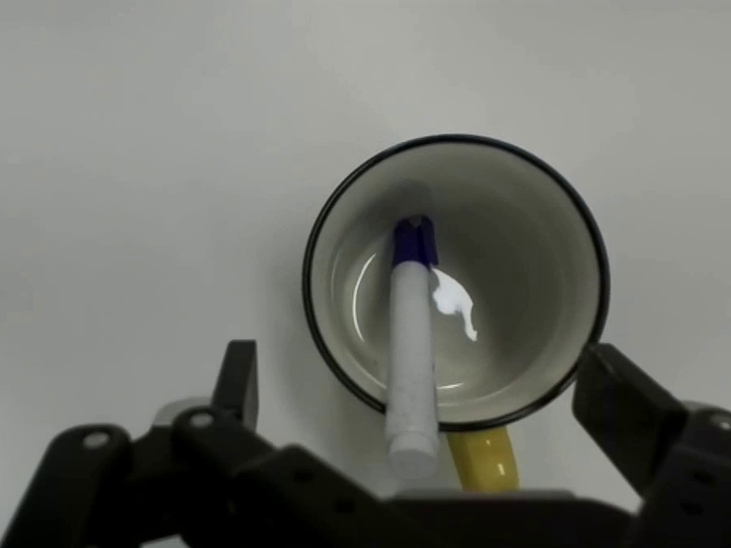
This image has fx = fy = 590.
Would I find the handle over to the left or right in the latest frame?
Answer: right
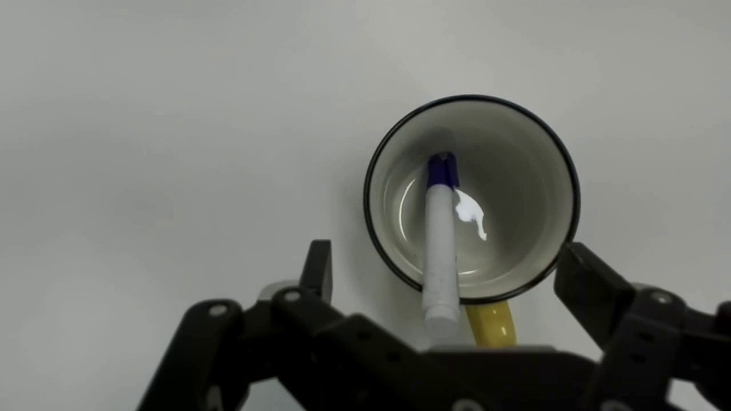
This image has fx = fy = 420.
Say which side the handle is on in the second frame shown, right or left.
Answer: right
